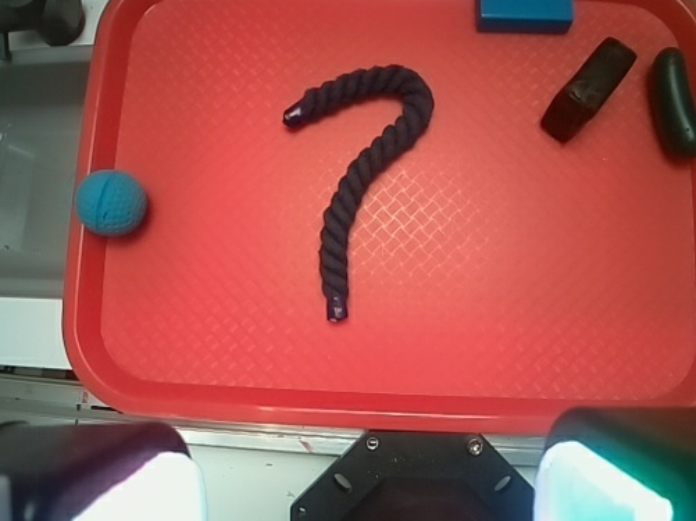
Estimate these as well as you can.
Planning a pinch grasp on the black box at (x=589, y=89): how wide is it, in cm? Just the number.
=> 2.3
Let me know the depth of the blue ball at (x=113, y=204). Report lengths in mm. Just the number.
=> 269
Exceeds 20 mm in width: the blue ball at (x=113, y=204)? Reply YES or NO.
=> YES.
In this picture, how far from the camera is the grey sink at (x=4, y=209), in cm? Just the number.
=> 30.7
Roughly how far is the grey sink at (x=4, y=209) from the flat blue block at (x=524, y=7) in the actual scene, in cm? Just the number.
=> 37.9
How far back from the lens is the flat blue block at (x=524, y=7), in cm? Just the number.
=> 28.7
